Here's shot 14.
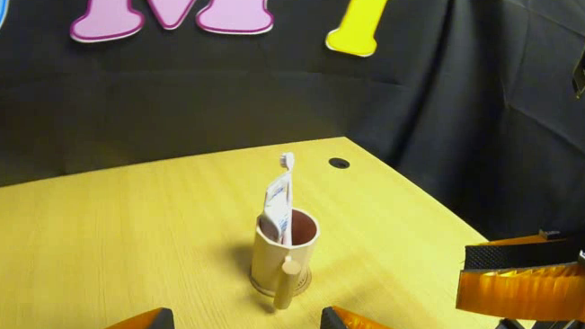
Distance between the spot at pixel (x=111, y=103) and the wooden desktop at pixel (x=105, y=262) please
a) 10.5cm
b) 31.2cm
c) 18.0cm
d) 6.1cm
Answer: b
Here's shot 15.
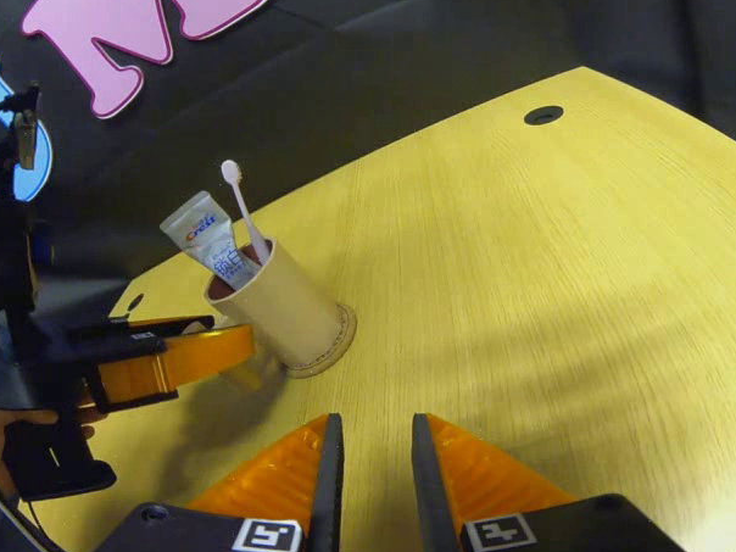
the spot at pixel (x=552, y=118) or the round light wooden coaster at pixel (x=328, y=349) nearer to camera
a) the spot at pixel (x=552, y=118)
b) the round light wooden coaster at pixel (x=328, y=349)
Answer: b
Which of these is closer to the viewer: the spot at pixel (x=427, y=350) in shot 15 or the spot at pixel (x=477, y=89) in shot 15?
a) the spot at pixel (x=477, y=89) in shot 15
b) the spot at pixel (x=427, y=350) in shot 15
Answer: b
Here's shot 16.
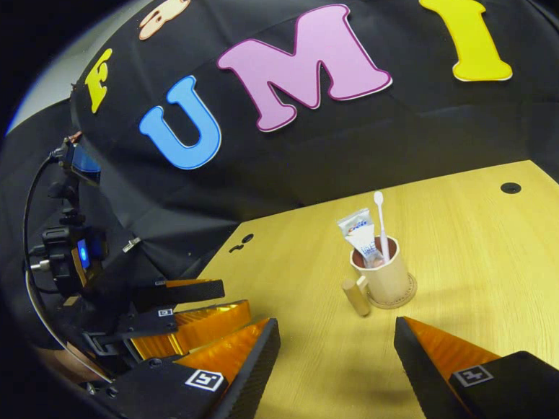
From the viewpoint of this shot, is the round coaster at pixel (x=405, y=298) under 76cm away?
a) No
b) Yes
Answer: b
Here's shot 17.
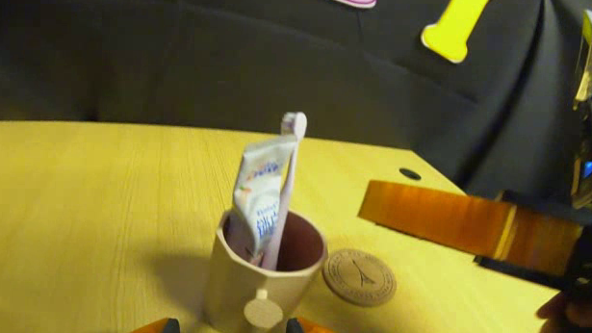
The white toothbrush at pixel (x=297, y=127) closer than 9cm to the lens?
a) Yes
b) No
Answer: b
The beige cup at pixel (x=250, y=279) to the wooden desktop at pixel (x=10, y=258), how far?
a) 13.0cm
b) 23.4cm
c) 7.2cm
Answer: b
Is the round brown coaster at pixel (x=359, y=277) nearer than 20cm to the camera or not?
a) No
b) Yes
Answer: a
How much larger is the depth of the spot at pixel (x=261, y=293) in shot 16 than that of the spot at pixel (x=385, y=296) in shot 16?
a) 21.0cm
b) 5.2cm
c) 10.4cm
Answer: a
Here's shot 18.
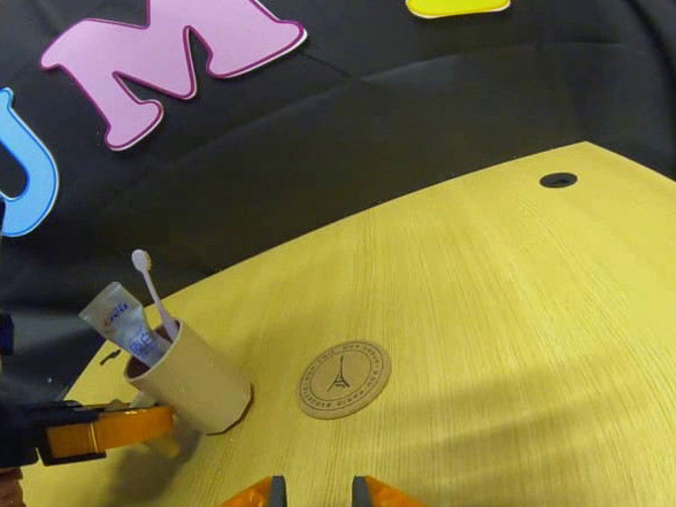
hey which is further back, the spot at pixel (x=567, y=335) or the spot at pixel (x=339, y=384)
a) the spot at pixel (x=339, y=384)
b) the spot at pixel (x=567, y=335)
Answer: a
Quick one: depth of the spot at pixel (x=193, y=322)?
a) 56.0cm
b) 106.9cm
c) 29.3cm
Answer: a
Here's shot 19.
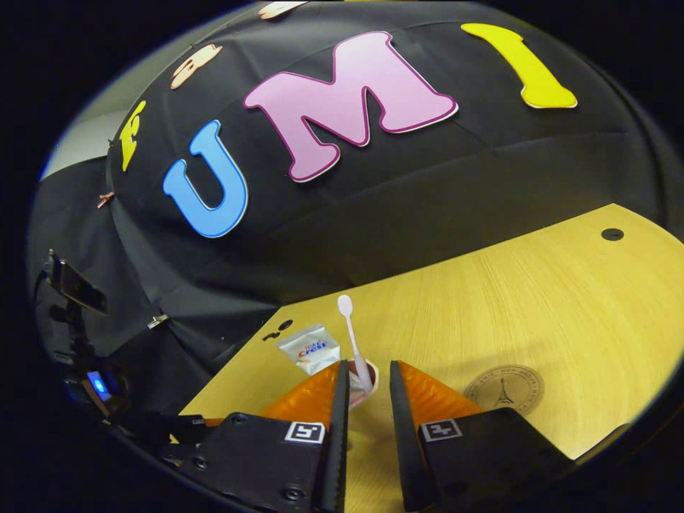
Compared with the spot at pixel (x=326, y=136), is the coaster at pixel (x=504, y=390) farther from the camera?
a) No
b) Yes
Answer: a
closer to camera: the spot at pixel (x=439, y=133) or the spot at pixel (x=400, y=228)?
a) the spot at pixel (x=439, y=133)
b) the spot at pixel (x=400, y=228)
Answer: a
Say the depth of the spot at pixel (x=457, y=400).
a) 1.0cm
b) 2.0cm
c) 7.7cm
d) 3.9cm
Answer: c
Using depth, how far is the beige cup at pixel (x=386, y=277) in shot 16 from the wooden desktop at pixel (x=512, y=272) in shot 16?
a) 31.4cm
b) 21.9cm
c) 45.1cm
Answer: b
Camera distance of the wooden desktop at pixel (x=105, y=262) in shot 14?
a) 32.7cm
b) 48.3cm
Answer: a
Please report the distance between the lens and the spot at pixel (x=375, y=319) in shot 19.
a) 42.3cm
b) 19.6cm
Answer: a
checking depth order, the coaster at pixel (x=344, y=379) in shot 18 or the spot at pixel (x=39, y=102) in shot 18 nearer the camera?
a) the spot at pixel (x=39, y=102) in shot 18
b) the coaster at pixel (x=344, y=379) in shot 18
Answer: b
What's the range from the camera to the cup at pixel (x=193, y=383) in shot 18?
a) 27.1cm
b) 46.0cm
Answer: a
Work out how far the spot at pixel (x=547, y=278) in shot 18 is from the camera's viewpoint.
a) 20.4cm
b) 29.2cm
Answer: b
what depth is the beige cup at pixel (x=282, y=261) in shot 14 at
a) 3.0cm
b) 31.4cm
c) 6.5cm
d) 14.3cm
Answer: b
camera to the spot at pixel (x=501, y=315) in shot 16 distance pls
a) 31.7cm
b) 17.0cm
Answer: b
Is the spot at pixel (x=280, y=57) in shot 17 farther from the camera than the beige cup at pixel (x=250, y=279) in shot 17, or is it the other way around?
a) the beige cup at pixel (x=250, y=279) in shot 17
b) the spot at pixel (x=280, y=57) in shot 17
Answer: b
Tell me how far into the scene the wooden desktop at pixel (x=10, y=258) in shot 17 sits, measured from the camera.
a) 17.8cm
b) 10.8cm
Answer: a
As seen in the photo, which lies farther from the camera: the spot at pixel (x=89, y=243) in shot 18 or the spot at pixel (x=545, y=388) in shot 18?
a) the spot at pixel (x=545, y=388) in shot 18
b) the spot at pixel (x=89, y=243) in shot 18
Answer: b
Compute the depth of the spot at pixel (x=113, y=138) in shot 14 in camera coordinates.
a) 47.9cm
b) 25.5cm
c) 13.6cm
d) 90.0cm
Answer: a
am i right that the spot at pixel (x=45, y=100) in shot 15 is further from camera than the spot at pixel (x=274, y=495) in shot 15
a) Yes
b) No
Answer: a
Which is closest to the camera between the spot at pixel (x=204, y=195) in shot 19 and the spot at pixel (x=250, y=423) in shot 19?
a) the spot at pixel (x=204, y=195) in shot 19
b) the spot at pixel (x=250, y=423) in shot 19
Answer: b
